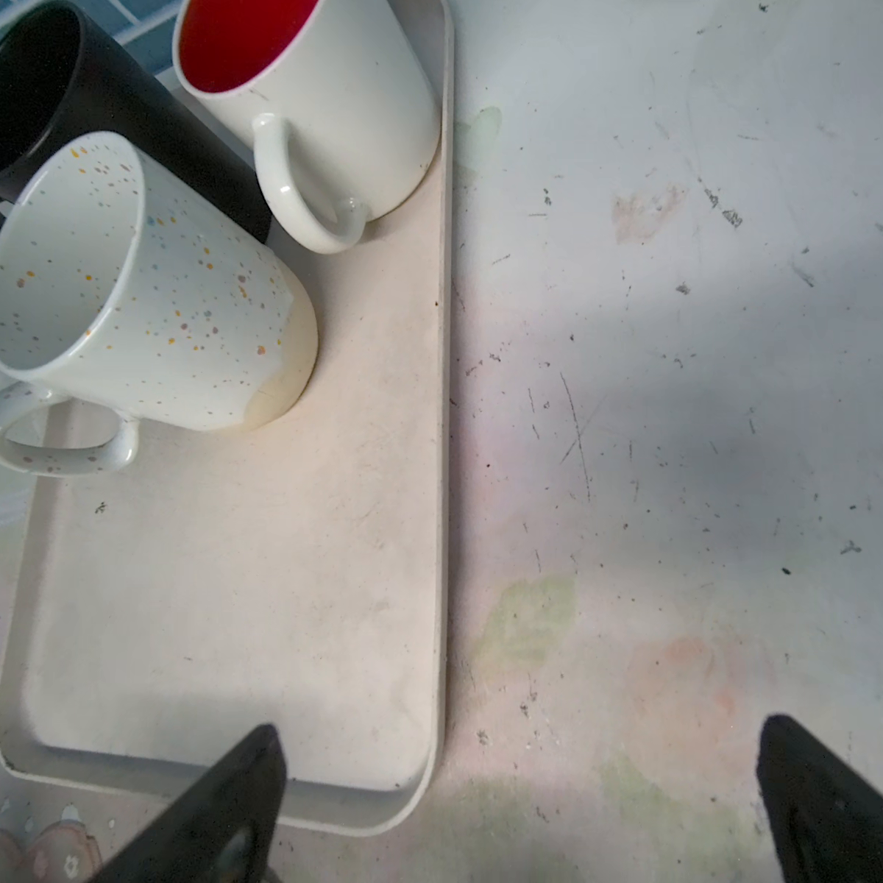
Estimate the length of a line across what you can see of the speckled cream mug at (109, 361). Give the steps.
Real span ≈ 12.8 cm
Endpoints: (26, 472), (221, 213)
Apparent span = √((221 - 26)² + (472 - 213)²) = 324 px
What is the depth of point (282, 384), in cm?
22.7
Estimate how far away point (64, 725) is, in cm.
26.4
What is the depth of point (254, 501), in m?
0.25
